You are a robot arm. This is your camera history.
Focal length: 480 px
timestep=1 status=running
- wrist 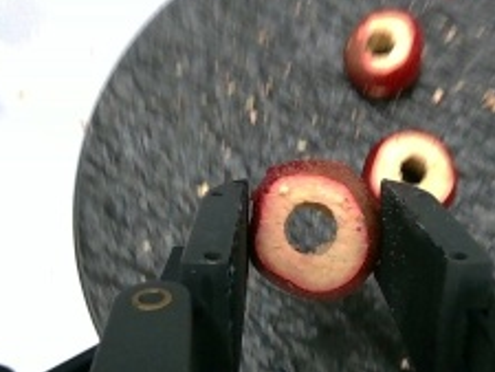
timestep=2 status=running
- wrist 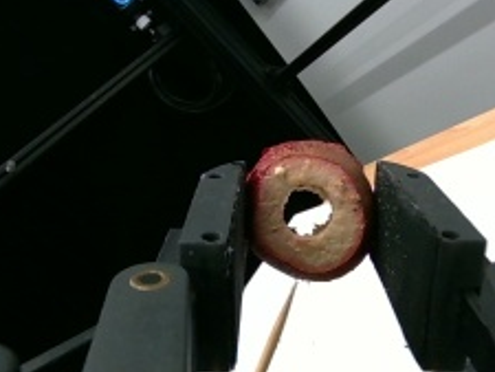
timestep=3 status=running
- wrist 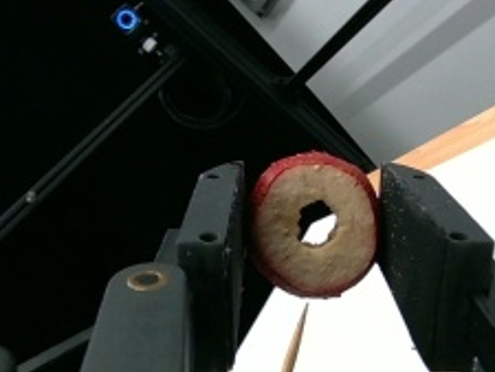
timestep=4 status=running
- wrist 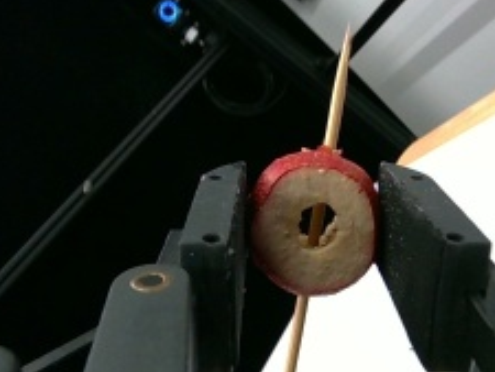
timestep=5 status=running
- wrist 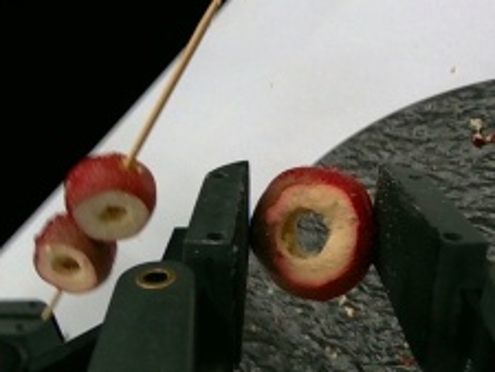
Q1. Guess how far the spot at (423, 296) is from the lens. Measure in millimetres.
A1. About 78mm

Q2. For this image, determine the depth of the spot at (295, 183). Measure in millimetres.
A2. About 107mm

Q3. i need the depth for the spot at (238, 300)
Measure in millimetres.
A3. About 81mm

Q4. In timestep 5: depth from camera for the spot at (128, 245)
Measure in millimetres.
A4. About 337mm

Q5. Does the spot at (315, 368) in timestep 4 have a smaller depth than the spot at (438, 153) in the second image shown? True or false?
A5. True

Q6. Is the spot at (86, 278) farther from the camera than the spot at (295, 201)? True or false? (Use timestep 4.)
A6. True

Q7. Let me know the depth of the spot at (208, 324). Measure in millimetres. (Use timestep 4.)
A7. About 77mm

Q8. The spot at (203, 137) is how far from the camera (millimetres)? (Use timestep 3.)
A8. About 1461mm

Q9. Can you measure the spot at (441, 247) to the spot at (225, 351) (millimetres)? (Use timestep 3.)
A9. About 38mm

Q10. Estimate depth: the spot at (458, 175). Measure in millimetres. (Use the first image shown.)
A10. About 162mm

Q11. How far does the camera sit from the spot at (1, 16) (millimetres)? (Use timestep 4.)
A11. About 1282mm

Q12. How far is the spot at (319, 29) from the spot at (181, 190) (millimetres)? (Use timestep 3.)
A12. About 696mm

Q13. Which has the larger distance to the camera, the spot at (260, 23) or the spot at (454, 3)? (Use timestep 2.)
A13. The spot at (260, 23)

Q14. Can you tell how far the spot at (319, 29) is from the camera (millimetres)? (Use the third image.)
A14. About 1551mm

